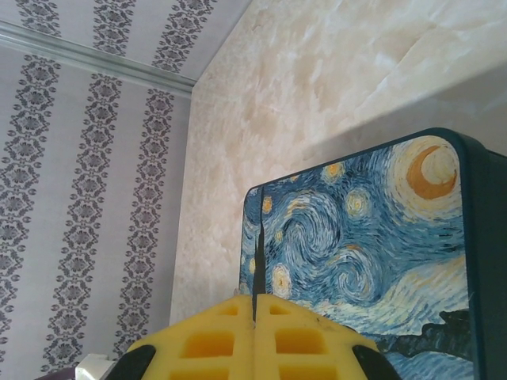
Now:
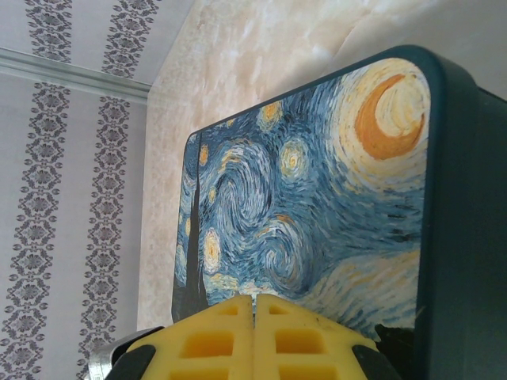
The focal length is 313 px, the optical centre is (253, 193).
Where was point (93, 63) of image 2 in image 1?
[145, 58]
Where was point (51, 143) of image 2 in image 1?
[102, 130]
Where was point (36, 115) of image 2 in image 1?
[91, 104]
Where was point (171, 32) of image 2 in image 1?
[221, 32]
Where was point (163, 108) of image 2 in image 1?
[210, 103]
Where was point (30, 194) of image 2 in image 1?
[82, 175]
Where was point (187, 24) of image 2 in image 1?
[240, 25]
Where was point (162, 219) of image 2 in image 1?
[204, 206]
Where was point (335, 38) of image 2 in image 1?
[400, 47]
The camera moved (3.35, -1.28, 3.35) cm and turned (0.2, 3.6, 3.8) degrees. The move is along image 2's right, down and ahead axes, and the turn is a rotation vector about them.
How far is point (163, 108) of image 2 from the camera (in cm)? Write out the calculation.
Match in image 1: (210, 103)
Lens distortion: small
Without the rotation = (210, 103) rotated by (-0.2, -3.6, -3.8) degrees = (184, 107)
Shift in x = 184 - 163 = 21 px
Pixels from centre = 184 - 253 = -69 px
Depth = (focal length * move right - pixels from centre * move ahead) / shift = (313 * 3.35 - (-69) * 3.35) / 21 = (1048.55 - (-231.15)) / 21 = 1279.7 / 21 = 60.9 cm
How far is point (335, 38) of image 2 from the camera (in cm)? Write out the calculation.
Match in image 1: (400, 47)
Lens distortion: small
Without the rotation = (400, 47) rotated by (-0.2, -3.6, -3.8) degrees = (367, 44)
Shift in x = 367 - 335 = 32 px
Pixels from centre = 367 - 253 = 114 px
Depth = (focal length * move right - pixels from centre * move ahead) / shift = (313 * 3.35 - 114 * 3.35) / 32 = (1048.55 - 381.9) / 32 = 666.65 / 32 = 20.8 cm
